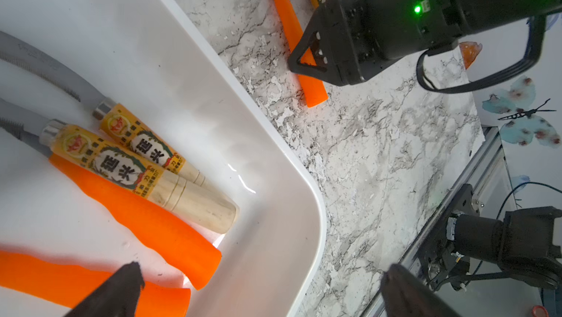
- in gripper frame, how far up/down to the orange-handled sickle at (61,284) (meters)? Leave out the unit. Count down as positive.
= 0.067
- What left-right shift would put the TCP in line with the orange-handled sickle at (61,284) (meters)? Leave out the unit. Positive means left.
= 0.128
